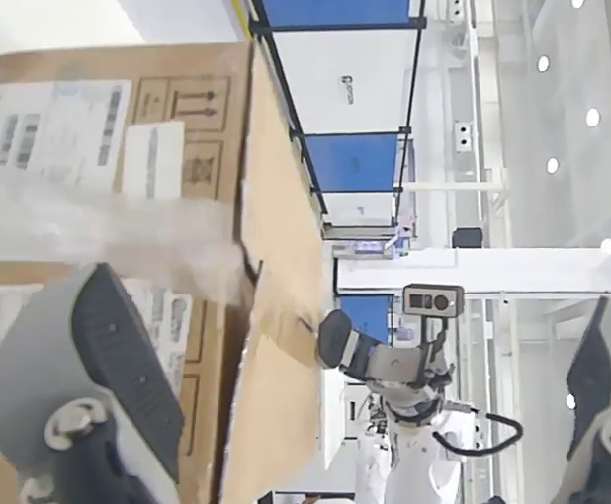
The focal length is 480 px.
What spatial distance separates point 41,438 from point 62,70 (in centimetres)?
24.5

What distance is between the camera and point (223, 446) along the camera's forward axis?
0.212 meters

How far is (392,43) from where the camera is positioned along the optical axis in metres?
3.161

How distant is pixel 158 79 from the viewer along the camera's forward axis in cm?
25.9

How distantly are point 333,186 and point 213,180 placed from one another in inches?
206.61

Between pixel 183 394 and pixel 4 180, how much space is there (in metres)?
0.142

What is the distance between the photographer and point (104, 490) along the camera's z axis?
0.070 m

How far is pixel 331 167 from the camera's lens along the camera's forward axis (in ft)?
16.437

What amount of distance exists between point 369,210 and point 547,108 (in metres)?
3.439

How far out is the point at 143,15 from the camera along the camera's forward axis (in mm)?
1815

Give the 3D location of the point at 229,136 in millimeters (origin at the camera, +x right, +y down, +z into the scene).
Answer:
(-37, -57, 241)

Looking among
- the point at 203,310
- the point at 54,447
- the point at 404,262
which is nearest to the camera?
the point at 54,447

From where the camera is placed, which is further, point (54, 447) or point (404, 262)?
point (404, 262)

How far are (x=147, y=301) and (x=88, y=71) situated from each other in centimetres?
13.5

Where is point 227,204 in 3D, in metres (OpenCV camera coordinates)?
(-0.036, -0.023, 0.230)

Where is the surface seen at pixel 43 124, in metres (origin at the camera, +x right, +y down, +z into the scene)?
(-0.134, -0.066, 0.258)

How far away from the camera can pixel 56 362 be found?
0.084 metres

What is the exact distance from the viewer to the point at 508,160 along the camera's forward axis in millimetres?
6816

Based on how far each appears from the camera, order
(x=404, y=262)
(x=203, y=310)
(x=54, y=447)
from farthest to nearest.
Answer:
(x=404, y=262)
(x=203, y=310)
(x=54, y=447)

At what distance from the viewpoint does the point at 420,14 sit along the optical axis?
9.528 ft

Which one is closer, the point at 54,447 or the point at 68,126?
the point at 54,447

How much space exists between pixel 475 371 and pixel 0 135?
7.419 metres
